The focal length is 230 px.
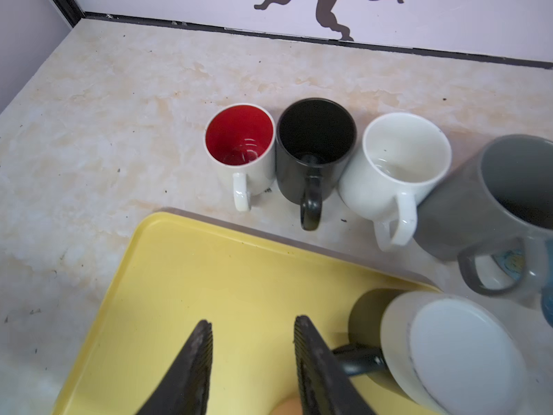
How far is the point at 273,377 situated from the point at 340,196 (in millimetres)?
209

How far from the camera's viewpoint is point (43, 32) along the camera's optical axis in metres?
0.456

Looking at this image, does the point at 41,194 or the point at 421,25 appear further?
the point at 421,25

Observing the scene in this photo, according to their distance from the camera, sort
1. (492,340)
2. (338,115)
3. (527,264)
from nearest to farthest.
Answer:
(492,340) → (527,264) → (338,115)

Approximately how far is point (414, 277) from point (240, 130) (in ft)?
0.855

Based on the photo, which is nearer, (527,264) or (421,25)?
(527,264)

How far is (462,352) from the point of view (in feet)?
0.544

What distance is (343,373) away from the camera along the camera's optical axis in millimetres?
69

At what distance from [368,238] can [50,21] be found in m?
0.786

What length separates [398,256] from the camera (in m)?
0.291

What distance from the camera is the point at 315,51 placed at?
1.364 ft

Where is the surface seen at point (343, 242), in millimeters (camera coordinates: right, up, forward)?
(79, -39, 296)

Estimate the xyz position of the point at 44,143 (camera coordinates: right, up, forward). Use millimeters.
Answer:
(-400, 103, 354)

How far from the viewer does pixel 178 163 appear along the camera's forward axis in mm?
337

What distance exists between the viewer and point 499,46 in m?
0.414

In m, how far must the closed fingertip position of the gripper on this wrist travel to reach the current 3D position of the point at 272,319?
0.181

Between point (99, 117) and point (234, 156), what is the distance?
273mm

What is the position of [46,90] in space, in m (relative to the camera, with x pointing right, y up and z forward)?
(-0.450, 0.214, 0.398)

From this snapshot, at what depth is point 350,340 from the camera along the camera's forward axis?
253mm

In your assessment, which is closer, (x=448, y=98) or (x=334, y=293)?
(x=334, y=293)

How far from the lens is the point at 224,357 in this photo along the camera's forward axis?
251mm

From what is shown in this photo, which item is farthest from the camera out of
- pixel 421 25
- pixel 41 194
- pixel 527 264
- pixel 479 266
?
pixel 421 25

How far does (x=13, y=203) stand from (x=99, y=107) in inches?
7.74

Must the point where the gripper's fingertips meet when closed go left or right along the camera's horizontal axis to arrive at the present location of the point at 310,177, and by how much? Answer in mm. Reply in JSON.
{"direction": "right", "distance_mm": 44}

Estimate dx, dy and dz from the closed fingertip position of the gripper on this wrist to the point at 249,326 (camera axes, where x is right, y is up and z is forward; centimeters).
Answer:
(-2.0, -7.7, 16.5)

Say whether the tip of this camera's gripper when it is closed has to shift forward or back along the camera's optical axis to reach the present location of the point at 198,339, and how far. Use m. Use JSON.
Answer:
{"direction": "back", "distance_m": 0.017}

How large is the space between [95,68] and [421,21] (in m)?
0.604
